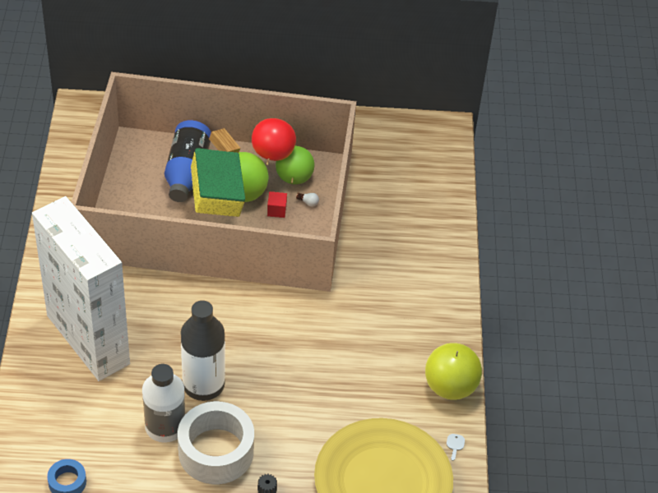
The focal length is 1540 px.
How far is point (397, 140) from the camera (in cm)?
259.1
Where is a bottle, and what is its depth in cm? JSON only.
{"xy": [163, 403], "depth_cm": 211.2}
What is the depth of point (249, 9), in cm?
248.1
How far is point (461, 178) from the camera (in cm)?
254.2
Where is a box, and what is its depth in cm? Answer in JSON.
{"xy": [82, 287], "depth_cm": 209.7}
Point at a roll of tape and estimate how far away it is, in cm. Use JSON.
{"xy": [215, 421], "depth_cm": 218.4}
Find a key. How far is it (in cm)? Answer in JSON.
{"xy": [455, 444], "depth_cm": 220.1}
